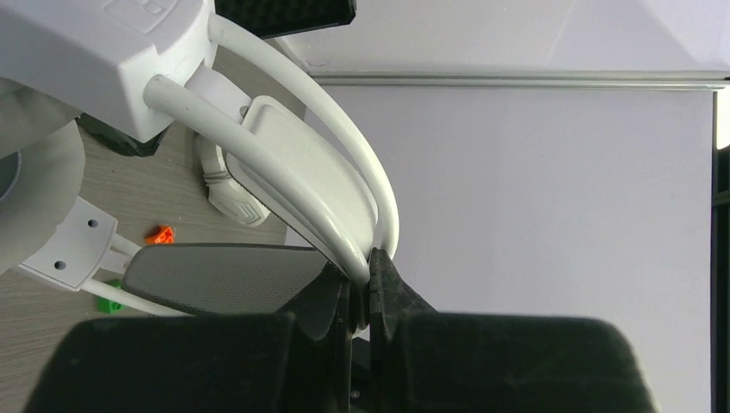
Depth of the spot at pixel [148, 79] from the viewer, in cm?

Maybe 8.2 cm.

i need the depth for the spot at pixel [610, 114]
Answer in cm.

Approximately 84.7 cm.

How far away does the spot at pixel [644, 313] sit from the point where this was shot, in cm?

77.4 cm from the camera.

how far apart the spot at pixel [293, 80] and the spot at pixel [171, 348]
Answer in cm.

Roughly 9.0 cm.

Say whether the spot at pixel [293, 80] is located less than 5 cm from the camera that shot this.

nope

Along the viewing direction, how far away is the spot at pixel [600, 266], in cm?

80.4 cm or so.

